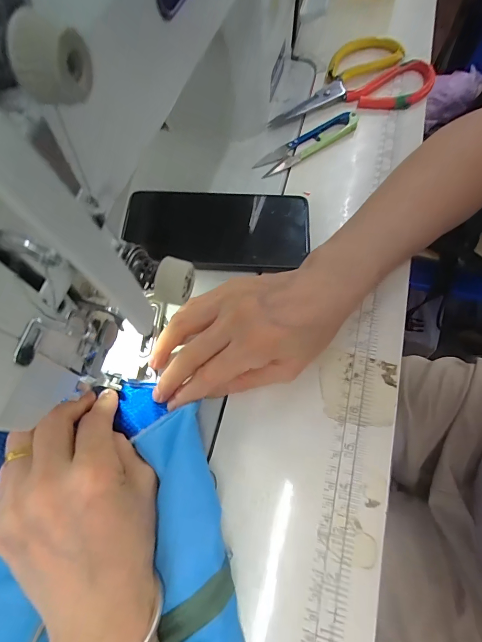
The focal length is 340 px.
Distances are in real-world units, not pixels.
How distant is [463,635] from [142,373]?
0.389 m

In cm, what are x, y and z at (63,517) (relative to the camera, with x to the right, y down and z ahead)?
(-8.6, 9.5, 16.3)

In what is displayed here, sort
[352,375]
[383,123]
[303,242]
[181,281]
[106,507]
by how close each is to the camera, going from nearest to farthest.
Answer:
1. [181,281]
2. [106,507]
3. [352,375]
4. [303,242]
5. [383,123]

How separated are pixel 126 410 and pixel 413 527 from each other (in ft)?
1.115

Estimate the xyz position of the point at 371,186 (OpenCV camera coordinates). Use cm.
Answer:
(12.8, -13.2, 33.1)

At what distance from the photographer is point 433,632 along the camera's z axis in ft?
1.072

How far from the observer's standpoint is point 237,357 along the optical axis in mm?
213

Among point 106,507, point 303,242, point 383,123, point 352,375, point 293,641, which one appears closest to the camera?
point 106,507

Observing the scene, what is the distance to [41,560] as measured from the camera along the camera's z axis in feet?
0.539

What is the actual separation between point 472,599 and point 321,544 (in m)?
0.246

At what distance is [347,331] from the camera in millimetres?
270

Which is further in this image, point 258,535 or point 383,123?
point 383,123

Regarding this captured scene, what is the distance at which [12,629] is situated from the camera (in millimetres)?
179

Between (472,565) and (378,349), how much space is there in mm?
271

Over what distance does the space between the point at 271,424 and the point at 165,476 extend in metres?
0.080

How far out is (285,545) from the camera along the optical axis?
21.5cm

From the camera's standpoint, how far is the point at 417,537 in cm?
36.4

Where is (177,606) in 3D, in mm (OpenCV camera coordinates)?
(-34, 150, 178)

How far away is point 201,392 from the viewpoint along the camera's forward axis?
22.9 cm

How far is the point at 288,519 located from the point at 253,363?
0.346ft

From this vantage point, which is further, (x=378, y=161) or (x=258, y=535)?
(x=378, y=161)

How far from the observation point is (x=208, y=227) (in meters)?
0.321

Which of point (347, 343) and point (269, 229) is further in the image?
point (269, 229)
